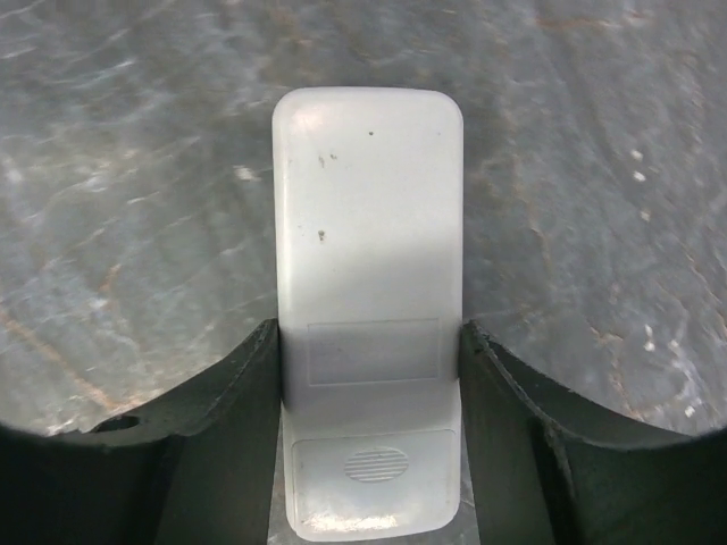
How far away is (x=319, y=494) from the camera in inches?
5.47

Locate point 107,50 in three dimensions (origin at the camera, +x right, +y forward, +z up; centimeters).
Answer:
(-7.4, 14.3, 6.4)

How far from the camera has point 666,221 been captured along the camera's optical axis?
169mm

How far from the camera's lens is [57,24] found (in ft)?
0.46

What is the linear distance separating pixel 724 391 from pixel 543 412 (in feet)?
0.48

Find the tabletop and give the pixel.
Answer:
(69, 170)

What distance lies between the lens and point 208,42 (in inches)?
5.74

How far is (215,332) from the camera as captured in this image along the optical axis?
0.15 m

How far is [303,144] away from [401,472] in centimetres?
9.6

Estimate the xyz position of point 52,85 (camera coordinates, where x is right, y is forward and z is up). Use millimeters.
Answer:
(-89, 142, 53)

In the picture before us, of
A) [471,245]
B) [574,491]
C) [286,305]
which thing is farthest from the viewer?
[471,245]

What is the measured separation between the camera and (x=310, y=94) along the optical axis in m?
0.13

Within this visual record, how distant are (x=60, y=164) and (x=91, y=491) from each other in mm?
124

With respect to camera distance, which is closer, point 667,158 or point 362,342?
point 362,342

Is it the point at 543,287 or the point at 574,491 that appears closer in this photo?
the point at 574,491

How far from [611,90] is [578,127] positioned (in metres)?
0.02

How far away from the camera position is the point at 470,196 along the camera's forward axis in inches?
6.29

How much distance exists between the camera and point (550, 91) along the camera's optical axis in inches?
6.28
